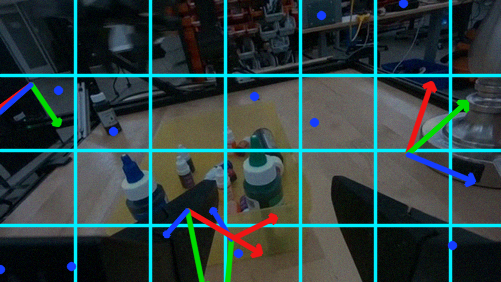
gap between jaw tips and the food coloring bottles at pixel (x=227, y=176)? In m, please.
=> About 0.193 meters.
